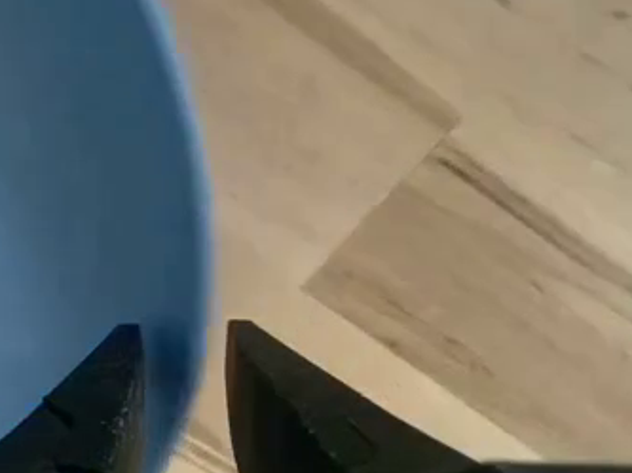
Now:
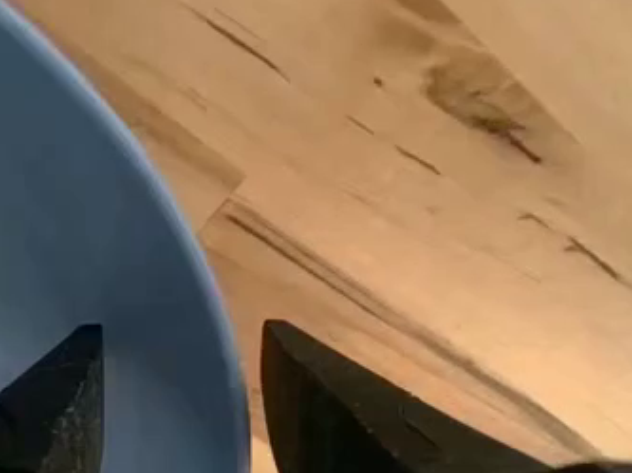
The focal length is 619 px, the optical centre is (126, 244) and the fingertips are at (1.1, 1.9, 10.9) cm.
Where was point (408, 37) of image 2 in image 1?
out of view
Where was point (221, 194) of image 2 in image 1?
[434, 136]
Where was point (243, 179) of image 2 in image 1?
[460, 121]
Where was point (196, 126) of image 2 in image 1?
[416, 66]
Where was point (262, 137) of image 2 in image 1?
[485, 77]
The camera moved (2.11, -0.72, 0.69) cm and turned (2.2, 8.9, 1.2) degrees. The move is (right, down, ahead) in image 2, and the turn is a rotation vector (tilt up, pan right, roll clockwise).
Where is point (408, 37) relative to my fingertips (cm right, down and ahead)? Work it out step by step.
Same point in image 1: out of view, so can't triangulate
Depth by eye ≈ 10.8 cm
Right of the camera = (x - centre x) * depth / focal length = (408 - 126) * 10.8 / 619 = 4.9 cm
Down from the camera = (y - centre y) * depth / focal length = (37 - 244) * 10.8 / 619 = -3.6 cm
Offset = (right, down, depth) - fingertips = (4.9, -3.6, 10.8) - (1.1, 1.9, 10.9) = (3.8, -5.5, -0.1) cm
Would the fingertips close on that exact spot? no
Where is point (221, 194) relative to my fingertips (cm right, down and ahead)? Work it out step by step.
Same point in image 1: (434, 136)
Lens distortion: small
Without the rotation = (434, 136) rotated by (-2.2, -8.9, -1.2) degrees = (319, 161)
Disparity in x = 319 - 221 = 98 px
Pixels from centre = 319 - 126 = 193 px
Depth = (focal length * move right - pixels from centre * move ahead) / disparity = (619 * 2.11 - 193 * 0.69) / 98 = (1306.09 - 133.17) / 98 = 1172.92 / 98 = 12.0 cm
Right of the camera = (x - centre x) * depth / focal length = (221 - 126) * 12.0 / 619 = 1.8 cm
Down from the camera = (y - centre y) * depth / focal length = (194 - 244) * 12.0 / 619 = -1.0 cm
Offset = (right, down, depth) - fingertips = (1.8, -1.0, 12.0) - (1.1, 1.9, 10.9) = (0.7, -2.9, 1.1) cm
Would the fingertips close on that exact spot? no
